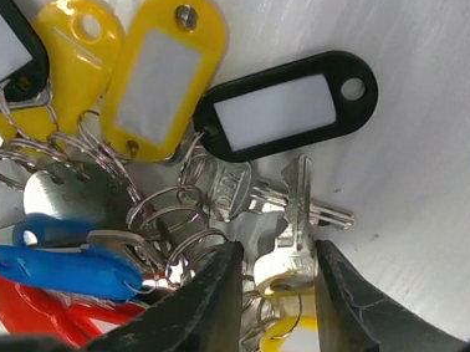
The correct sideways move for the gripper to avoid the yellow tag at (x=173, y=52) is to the right.
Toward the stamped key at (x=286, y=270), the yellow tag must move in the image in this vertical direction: down.
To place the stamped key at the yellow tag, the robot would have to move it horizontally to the left in the image.
